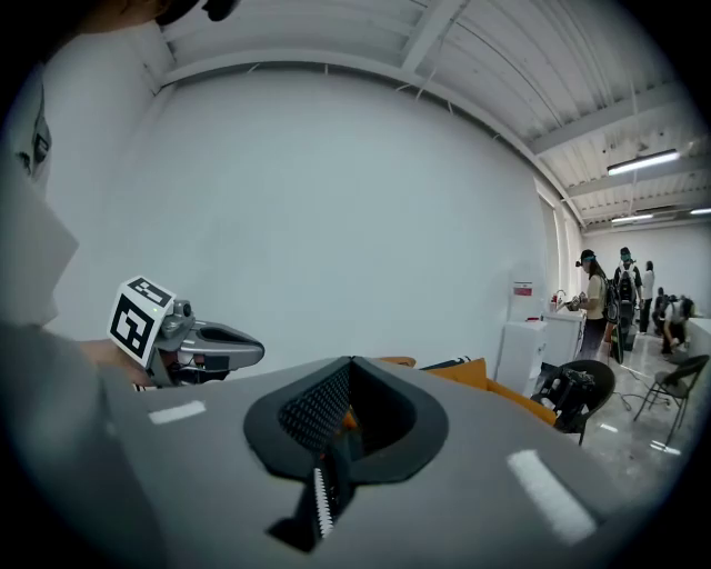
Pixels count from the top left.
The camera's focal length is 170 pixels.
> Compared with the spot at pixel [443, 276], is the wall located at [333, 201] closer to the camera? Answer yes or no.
yes
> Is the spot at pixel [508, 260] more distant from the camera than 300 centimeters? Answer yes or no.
no
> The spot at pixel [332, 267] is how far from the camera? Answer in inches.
31.1 inches
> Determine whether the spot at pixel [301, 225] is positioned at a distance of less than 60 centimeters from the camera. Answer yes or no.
no
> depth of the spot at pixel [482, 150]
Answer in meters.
1.104 meters
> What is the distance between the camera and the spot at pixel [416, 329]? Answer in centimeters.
89.7 centimeters
